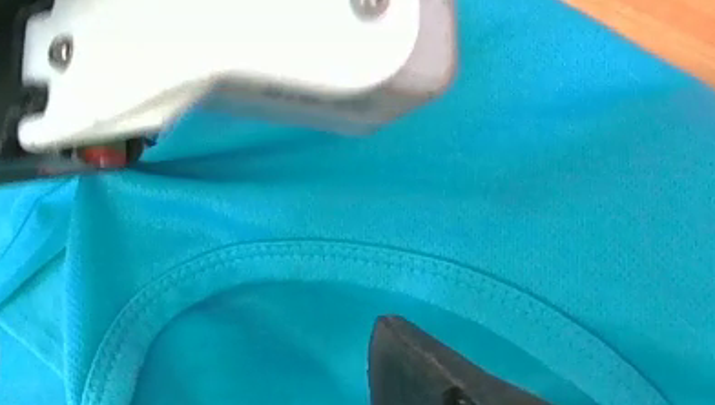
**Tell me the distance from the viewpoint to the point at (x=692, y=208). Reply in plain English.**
The depth of the point at (x=692, y=208) is 9.5 in.

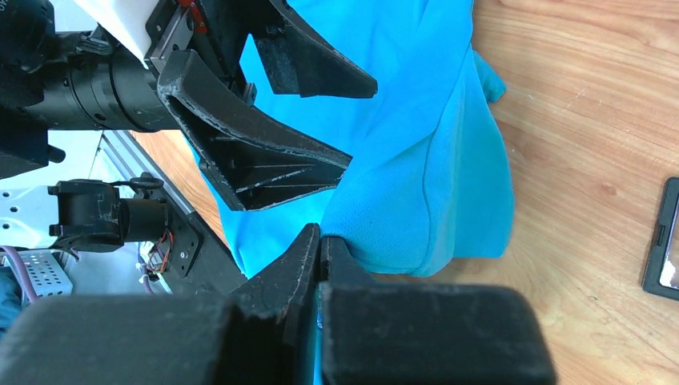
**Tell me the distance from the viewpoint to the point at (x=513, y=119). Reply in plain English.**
The depth of the point at (x=513, y=119) is 10.2 in.

